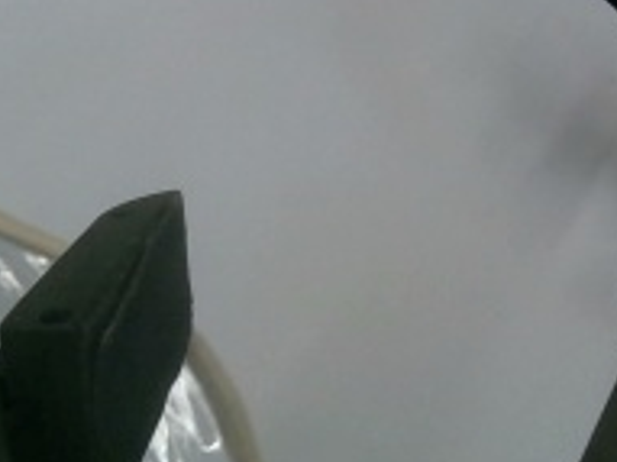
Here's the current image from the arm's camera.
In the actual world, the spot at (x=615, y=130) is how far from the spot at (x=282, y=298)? 12.5 in
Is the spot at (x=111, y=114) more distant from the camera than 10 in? yes
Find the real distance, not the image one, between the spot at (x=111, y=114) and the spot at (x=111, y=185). 1.7 in
